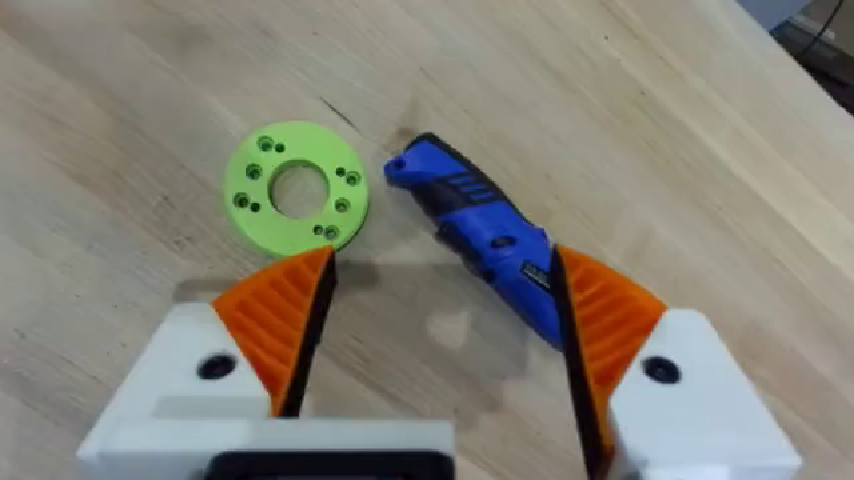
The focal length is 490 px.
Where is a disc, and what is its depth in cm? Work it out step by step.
Pixel: (296, 187)
Endpoints: (226, 194), (365, 181)
Size in the image = √((365 - 226)² + (194 - 181)²) = 140 px
Real size ≈ 8.5 cm
Distance = focal length · real size / size in the image = 490 · 8.5 / 140 = 29.8 cm
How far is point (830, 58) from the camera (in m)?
1.093
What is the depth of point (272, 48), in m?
0.321
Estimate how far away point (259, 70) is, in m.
0.318
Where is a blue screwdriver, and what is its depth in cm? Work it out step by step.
Pixel: (482, 240)
Endpoints: (467, 264), (518, 211)
Size in the image = √((518 - 467)² + (264 - 211)²) = 74 px
Real size ≈ 4.7 cm
Distance = focal length · real size / size in the image = 490 · 4.7 / 74 = 31.1 cm
